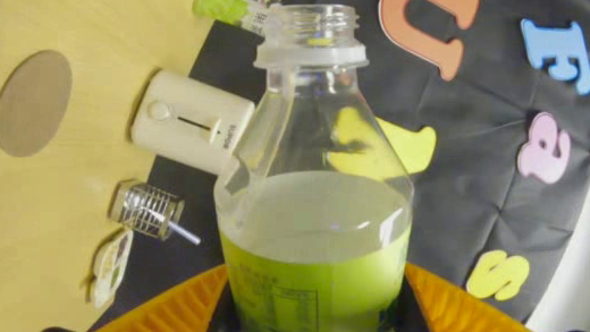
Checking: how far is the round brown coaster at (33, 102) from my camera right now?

31.0 centimeters

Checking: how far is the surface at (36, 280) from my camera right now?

42.7 centimeters

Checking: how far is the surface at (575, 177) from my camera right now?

102.4 centimeters

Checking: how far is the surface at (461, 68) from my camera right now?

88.1 centimeters

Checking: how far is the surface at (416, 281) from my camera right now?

12.5 centimeters

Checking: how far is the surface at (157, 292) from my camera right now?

84.2 centimeters

